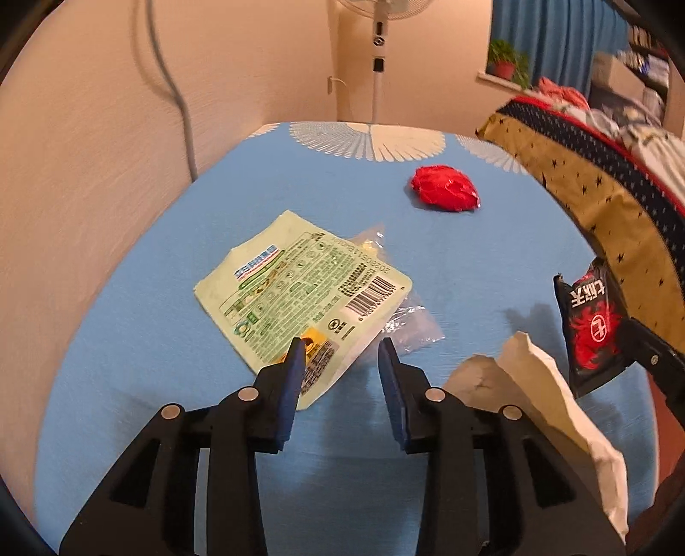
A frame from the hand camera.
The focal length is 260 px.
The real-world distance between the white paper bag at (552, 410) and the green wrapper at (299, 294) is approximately 14.2cm.
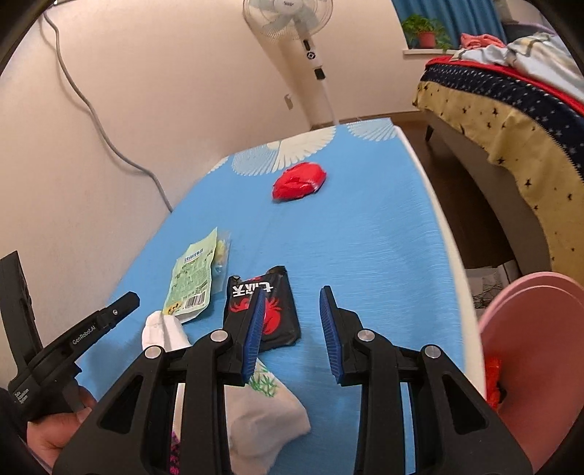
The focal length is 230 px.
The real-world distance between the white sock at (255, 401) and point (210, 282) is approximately 13.4cm.
